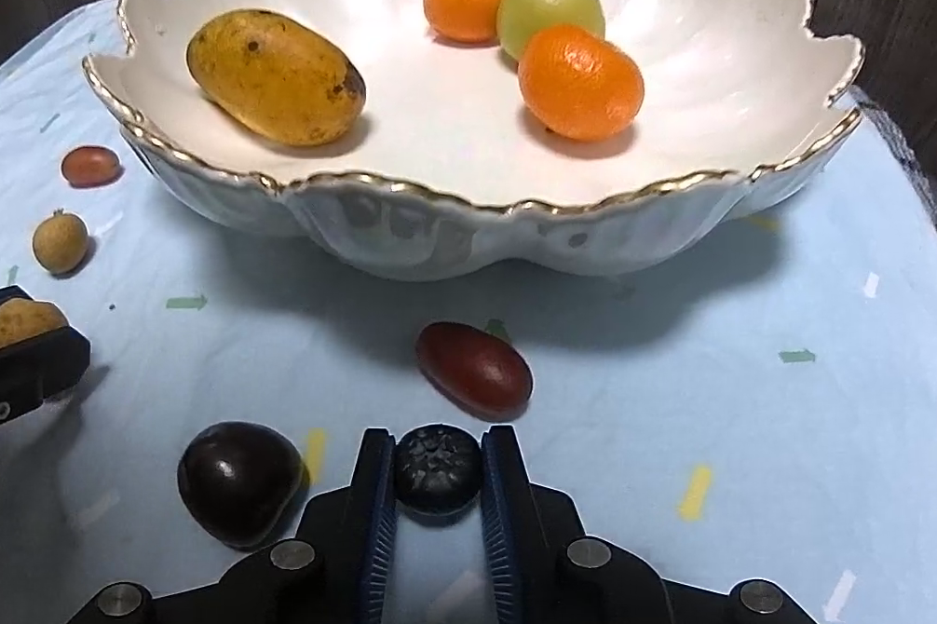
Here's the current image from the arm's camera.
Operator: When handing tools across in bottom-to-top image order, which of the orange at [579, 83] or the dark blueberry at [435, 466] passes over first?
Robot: The dark blueberry.
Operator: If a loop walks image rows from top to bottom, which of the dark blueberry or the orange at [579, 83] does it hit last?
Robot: The dark blueberry.
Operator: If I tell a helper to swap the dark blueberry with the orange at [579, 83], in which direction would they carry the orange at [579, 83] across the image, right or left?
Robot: Left.
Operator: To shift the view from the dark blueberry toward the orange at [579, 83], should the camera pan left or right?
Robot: Right.
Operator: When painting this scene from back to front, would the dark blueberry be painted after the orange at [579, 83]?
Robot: Yes.
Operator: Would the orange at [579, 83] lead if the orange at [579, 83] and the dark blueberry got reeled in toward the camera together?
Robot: No.
